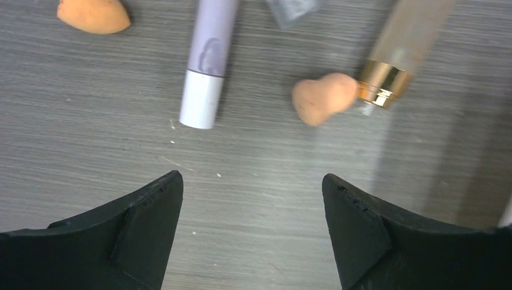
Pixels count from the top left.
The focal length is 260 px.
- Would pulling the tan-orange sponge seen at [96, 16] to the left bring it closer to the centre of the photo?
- No
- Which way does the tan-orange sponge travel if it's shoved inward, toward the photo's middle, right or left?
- Right
